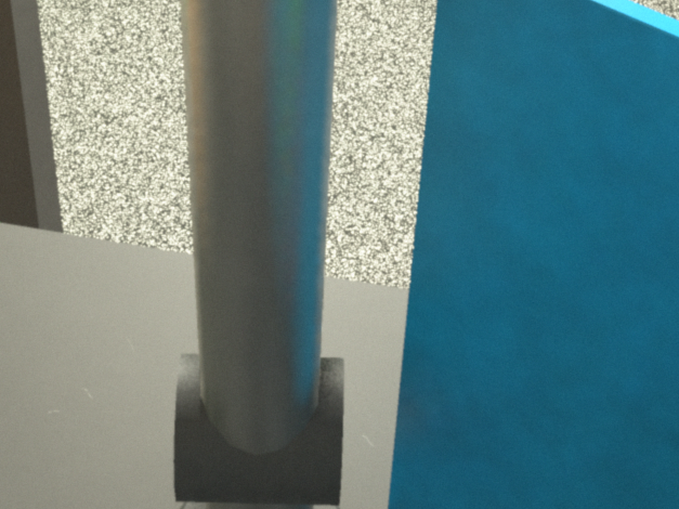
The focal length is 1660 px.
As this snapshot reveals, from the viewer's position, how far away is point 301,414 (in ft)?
3.501

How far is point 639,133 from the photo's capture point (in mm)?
891

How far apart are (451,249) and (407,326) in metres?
0.092

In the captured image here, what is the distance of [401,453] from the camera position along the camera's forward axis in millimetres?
1202

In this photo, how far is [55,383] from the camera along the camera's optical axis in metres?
1.365

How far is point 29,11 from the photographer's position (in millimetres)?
2031

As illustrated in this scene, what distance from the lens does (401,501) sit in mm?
1240

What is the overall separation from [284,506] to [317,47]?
43.0cm

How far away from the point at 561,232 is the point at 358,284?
1.642 feet

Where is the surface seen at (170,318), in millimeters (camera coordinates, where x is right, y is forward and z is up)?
(-144, 1420, -55)

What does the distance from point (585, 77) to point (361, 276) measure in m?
1.684

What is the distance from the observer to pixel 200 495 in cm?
110.7

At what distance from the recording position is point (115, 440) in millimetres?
1326

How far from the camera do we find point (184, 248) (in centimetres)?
259.5

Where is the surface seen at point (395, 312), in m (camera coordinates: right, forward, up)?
(0.049, 1.435, -0.050)

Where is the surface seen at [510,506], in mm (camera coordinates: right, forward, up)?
(120, 1161, -176)
